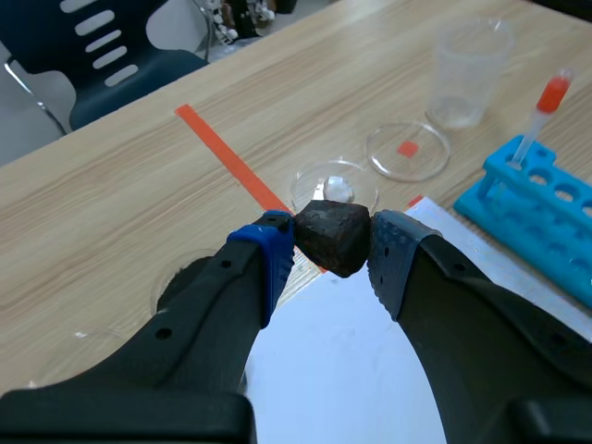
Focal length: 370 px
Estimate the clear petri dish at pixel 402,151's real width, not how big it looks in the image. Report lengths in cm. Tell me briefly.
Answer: About 9.3cm across.
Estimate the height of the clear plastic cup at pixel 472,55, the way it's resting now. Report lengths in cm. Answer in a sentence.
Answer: It's 8.9cm tall.
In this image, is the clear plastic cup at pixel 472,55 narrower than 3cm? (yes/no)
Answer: No
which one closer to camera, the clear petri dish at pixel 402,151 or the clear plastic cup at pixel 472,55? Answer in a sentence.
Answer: Pretty sure it's the clear plastic cup.
